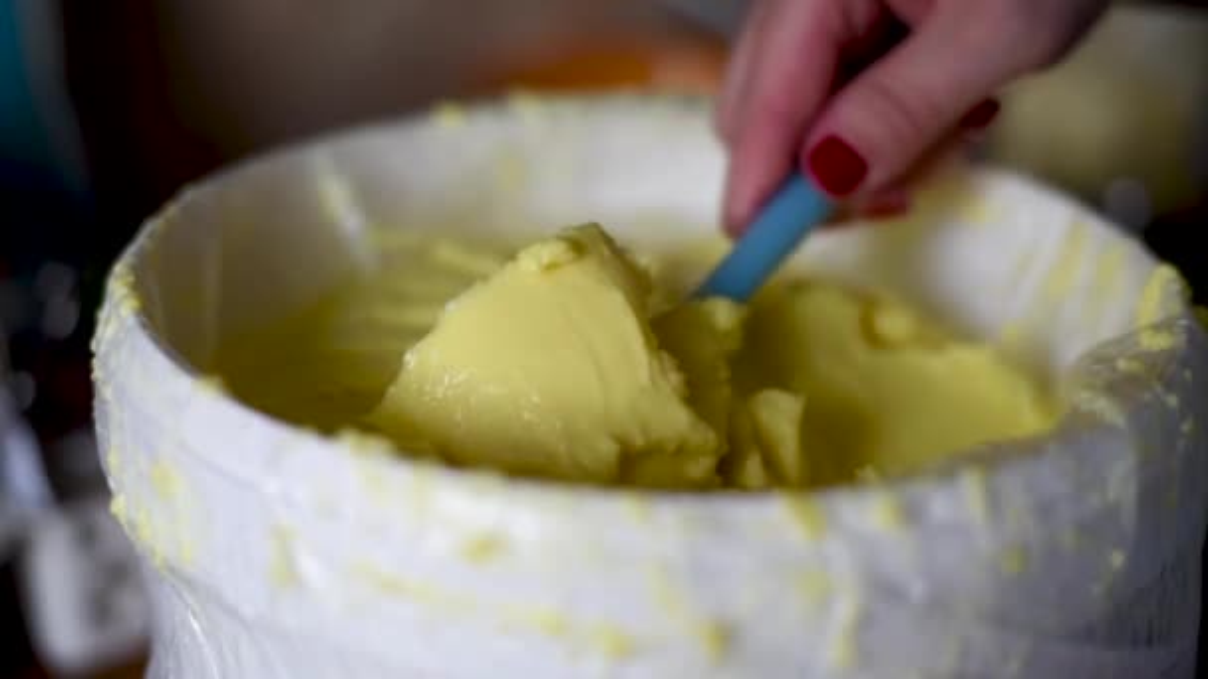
- What depth does the camera see point (819, 4) at?
- Around 67.3cm.
- Depth estimate for point (875, 128), please.
- Point (875, 128) sits about 62.6cm away.
- In terms of distance from the camera, does the bucket lip at (573, 491) exceed point (835, 390)?
- No.
- What is the Euclidean distance between the bucket lip at (573, 491) and point (875, 128)?
- That's roughly 20.3cm.
- How far back from the lens is point (841, 64)?
- 69.0cm from the camera.
- How far apart, point to point, are point (819, 4) and point (835, 390)?
- 13.2cm
